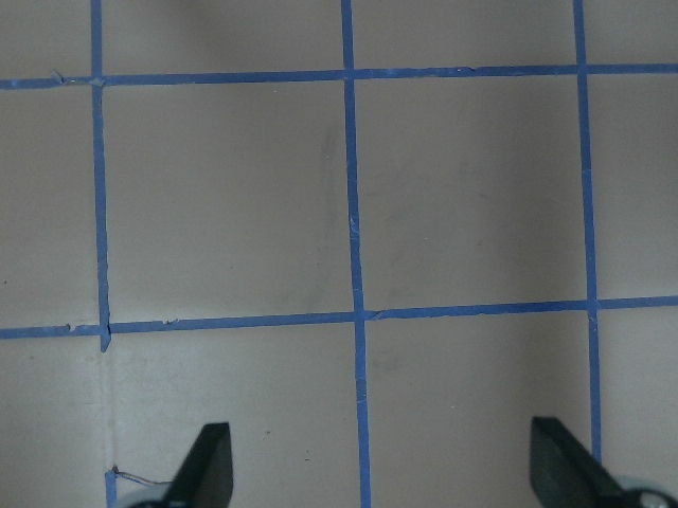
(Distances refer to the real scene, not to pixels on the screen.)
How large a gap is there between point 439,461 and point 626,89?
1.395ft

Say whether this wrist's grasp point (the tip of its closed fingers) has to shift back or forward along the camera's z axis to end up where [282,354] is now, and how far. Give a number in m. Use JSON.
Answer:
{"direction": "forward", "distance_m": 0.326}

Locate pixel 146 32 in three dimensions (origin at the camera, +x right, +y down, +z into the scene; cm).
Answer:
(-18.9, -21.6, 47.8)

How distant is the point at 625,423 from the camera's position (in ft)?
1.657

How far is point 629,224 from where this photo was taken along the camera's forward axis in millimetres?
504

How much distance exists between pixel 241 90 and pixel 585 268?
0.389 metres

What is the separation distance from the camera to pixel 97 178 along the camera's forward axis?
1.560ft

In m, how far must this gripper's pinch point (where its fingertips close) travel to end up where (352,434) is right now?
0.352

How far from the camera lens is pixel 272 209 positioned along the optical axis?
1.590 ft

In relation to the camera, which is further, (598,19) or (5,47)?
(598,19)

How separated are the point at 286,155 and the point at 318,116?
4.9 cm

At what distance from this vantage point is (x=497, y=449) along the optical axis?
1.633ft

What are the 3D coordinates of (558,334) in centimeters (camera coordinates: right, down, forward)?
(22.1, 8.2, 50.1)

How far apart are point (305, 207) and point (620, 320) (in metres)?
0.341

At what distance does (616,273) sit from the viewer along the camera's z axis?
50.3 centimetres

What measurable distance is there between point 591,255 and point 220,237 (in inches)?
14.72

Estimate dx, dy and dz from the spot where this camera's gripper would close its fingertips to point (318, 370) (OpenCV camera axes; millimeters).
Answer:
(-34, 58, 328)

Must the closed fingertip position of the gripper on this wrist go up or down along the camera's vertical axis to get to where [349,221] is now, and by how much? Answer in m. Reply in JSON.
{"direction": "up", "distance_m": 0.090}

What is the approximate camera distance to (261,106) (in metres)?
0.483

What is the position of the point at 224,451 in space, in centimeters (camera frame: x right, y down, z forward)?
(-3.3, 5.5, 13.7)

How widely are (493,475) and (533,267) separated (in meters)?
0.215

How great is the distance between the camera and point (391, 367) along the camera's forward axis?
0.492m

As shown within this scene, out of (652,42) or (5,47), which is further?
(652,42)

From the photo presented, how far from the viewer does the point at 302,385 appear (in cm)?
48.7
